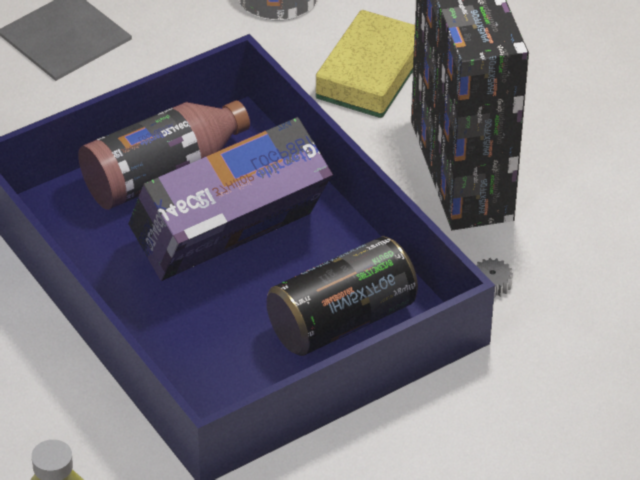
Can you tell how far the box located at [229, 198] is from the camera, in m?
2.19 meters.
Tell me the distance from the camera to the sponge located at [368, 64]. (Unit: m)
2.41 meters.
Quick one: depth of the bottle located at [156, 149], in m?
2.28 meters.
How far would I have to move to get from the sponge located at [368, 64] to the bottle located at [156, 149] in a straight line, in m?
0.25 meters.
